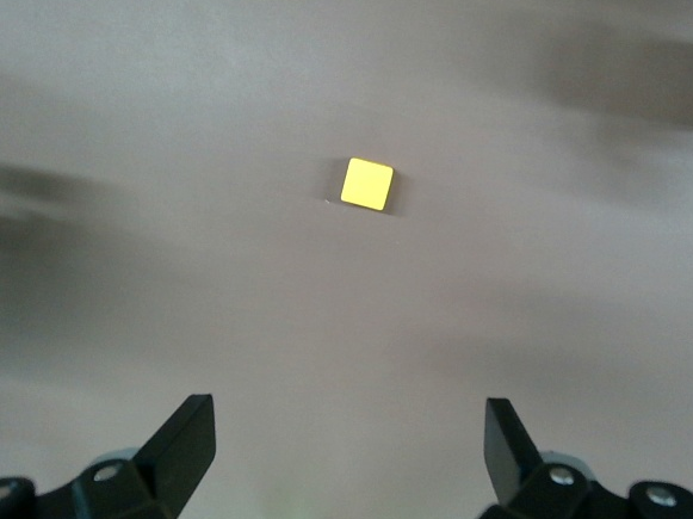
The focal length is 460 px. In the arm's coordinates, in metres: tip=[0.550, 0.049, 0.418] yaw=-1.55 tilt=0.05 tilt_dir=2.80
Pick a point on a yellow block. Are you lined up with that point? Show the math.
Yellow block: pixel (370, 179)
Going straight down, the gripper lands at: (378, 234)
Offset right in the image ≈ -0.008 m
Offset up in the image ≈ 0.070 m
Image right, in the arm's axes = (cos(yaw), sin(yaw)) = (cos(-1.55), sin(-1.55)) = (0.021, -1.000)
Image up, in the arm's axes = (-sin(yaw), cos(yaw)) = (1.000, 0.021)
Move = offset right × image right + offset up × image up = -0.008 × (0.021, -1.000) + 0.070 × (1.000, 0.021) = (0.070, 0.009) m
New position = tip + move = (0.550, 0.049) + (0.070, 0.009) = (0.620, 0.058) m
Length of the move = √(0.070² + 0.009²) = 0.071 m
Lined up (within 0.02 m)? 0.071 ≥ 0.02, so no
